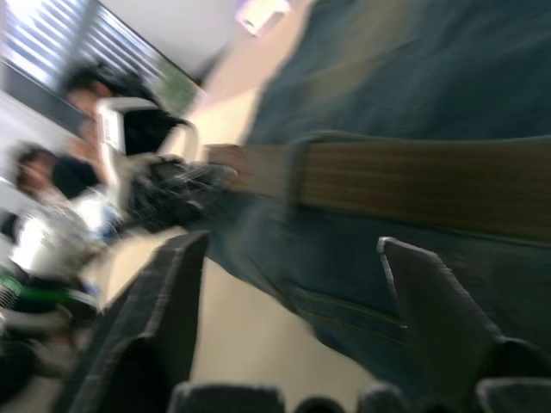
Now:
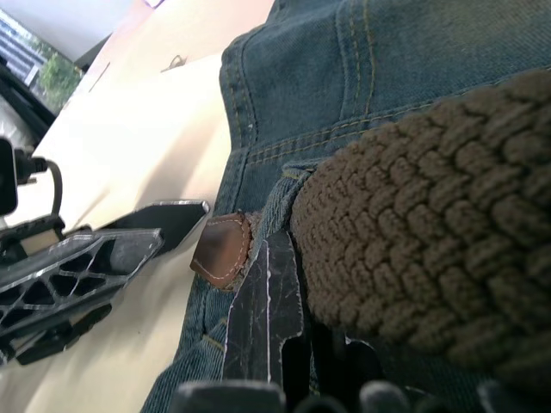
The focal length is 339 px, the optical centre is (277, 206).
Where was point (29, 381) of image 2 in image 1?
hidden
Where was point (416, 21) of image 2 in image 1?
[380, 68]
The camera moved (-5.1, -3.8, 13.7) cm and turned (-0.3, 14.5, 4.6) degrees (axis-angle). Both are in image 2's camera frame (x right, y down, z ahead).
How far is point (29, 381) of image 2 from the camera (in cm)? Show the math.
Match in image 1: hidden, so can't triangulate
Depth ≈ 20.5 cm
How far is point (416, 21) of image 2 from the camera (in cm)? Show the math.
Match in image 1: (380, 68)
Lens distortion: small
With the camera's turn undone = (380, 68) rotated by (0.3, -14.5, -4.6) degrees = (281, 67)
Shift in x = 281 - 416 = -135 px
Pixels from centre = 281 - 277 = 4 px
Depth = (focal length × move right - pixels from centre × move ahead) / shift = (339 × (-5.1) - 4 × 13.7) / (-135) = (-1728.9 - 54.8) / (-135) = -1783.7 / (-135) = 13.2 cm
